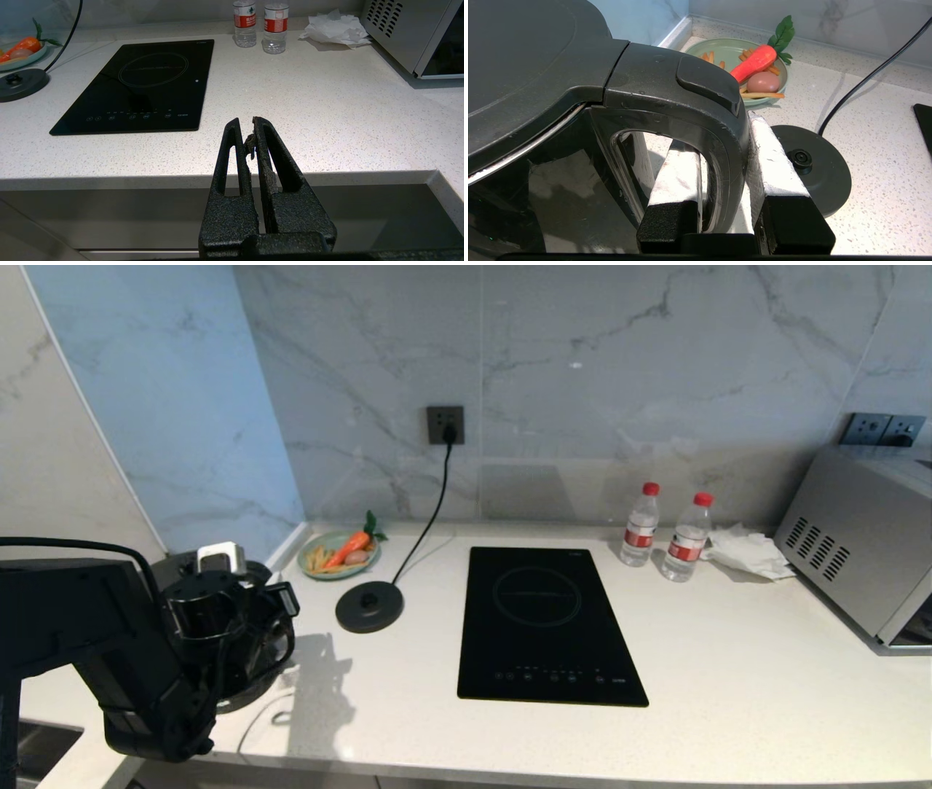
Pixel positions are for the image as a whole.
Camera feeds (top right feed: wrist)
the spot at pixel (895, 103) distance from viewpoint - 43 cm
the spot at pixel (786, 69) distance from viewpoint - 43 cm
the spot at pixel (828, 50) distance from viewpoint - 47 cm
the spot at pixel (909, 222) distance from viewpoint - 29 cm
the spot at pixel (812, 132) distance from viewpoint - 35 cm
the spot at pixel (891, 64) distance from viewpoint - 46 cm
